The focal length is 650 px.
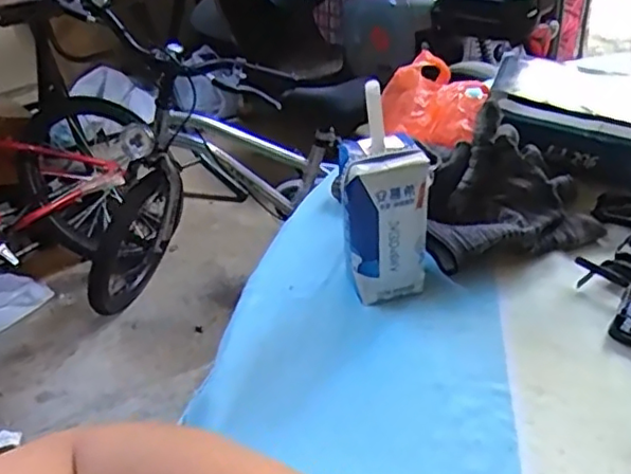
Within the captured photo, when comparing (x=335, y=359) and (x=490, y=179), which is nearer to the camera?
(x=335, y=359)

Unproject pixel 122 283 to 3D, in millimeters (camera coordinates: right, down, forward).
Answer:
(-530, 126, 1782)

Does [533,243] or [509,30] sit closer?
[533,243]

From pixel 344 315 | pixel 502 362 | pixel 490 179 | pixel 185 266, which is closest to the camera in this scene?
pixel 502 362

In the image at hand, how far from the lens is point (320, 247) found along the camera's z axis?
19.28 inches

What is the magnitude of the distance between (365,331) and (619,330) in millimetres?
153

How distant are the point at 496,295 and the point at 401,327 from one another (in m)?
0.073

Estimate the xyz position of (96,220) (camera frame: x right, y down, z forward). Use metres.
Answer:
(-0.657, -0.049, 1.953)

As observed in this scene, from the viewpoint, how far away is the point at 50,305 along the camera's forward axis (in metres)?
1.827

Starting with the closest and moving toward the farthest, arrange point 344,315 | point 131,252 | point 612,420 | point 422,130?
point 612,420
point 344,315
point 422,130
point 131,252

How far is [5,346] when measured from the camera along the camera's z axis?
165.2 cm

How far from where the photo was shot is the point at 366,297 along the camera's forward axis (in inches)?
17.03

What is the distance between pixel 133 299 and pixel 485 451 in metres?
1.625

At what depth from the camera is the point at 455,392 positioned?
36.9 centimetres

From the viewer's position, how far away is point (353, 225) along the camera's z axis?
0.404m

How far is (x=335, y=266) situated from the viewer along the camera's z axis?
0.469 m

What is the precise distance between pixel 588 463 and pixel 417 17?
1887 mm

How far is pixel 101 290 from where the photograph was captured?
1.588m

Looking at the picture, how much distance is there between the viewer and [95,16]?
1.361 metres

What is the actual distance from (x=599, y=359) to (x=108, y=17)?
1.308 metres

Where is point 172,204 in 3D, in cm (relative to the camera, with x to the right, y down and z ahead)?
(-36.3, -8.2, 164.4)

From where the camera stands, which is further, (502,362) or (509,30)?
(509,30)

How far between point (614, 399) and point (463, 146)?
0.207 m
